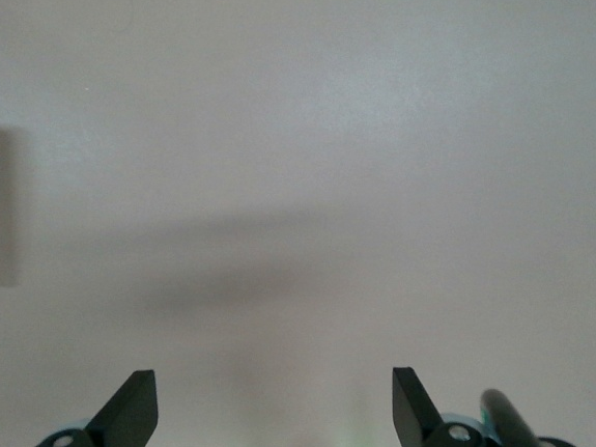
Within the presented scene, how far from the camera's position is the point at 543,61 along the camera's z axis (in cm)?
55.8

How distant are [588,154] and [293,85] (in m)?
0.440

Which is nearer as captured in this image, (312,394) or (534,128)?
(534,128)

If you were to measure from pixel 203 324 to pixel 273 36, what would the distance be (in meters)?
0.456

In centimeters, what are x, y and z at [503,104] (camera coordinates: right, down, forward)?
(29.4, -17.1, 57.1)

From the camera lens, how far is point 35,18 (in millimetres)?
585

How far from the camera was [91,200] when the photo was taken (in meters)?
0.631

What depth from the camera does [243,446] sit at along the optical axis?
0.698 m

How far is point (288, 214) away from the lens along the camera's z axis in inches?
24.30

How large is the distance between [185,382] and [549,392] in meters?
0.608

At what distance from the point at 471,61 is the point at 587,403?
58.0cm

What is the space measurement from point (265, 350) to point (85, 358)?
1.026 feet

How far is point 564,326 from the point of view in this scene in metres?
0.625

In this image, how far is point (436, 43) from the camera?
562 mm

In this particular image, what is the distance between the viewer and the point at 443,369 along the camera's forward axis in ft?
2.130

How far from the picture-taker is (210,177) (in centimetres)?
61.3

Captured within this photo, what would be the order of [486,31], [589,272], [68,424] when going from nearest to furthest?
[486,31]
[589,272]
[68,424]

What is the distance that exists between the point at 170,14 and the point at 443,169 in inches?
17.88

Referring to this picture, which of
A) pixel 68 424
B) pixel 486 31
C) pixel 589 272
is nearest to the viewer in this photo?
pixel 486 31

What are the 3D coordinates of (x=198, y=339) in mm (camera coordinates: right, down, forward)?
(-165, 193, 665)

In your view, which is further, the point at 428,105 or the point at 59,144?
the point at 59,144

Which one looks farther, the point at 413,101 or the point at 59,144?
the point at 59,144

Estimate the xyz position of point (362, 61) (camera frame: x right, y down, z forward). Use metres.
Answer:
(0.092, -0.230, 0.572)
